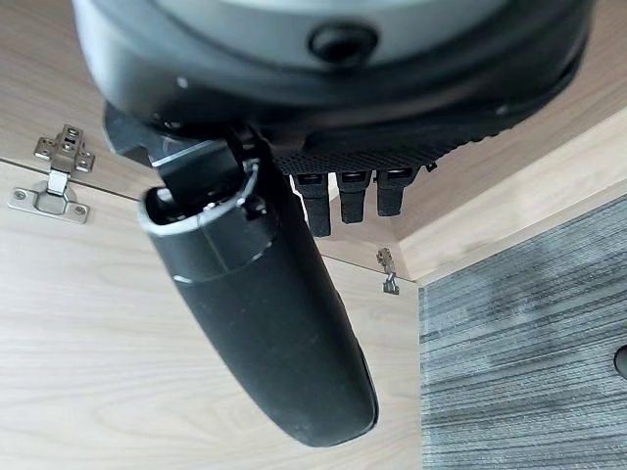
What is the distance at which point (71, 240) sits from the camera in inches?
12.28

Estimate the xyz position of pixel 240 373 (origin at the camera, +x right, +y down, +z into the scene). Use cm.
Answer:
(-1.9, 3.5, 8.1)

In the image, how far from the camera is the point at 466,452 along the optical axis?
1.974ft

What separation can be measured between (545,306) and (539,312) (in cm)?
1.5

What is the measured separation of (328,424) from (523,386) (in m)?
0.64

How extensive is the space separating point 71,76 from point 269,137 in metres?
0.44

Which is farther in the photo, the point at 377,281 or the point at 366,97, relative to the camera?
the point at 377,281

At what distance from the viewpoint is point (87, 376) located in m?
0.30

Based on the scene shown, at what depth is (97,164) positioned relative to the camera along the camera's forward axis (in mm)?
346

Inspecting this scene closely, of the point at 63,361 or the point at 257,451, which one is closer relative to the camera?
the point at 63,361

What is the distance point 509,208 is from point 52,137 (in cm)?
70.4

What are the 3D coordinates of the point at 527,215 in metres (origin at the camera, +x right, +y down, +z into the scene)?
(0.391, -0.051, 0.542)

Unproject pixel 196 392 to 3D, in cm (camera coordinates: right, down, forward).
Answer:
(-13.9, 17.8, 35.8)

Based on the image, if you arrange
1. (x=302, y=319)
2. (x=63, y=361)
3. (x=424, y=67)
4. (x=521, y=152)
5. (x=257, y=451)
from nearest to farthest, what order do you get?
(x=424, y=67)
(x=302, y=319)
(x=63, y=361)
(x=257, y=451)
(x=521, y=152)

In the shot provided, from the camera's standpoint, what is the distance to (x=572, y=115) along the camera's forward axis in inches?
20.13

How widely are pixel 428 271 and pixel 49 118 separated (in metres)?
0.68

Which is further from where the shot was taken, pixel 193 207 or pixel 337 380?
pixel 337 380

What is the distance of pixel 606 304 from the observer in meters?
0.49

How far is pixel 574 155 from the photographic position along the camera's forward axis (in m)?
0.50

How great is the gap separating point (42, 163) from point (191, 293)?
1.205 feet

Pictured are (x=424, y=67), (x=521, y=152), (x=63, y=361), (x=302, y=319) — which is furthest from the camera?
(x=521, y=152)

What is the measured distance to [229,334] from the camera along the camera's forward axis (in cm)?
7.3

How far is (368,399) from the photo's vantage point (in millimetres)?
97
